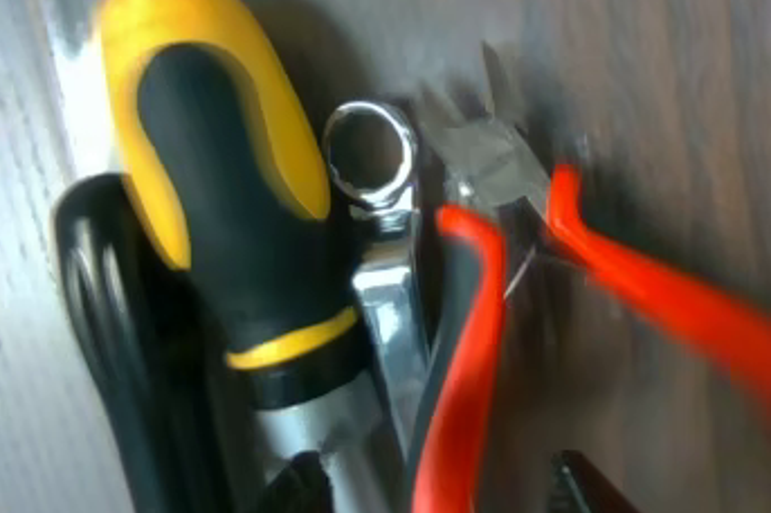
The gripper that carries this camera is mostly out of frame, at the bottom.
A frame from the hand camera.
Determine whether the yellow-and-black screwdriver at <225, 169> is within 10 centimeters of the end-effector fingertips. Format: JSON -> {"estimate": true}
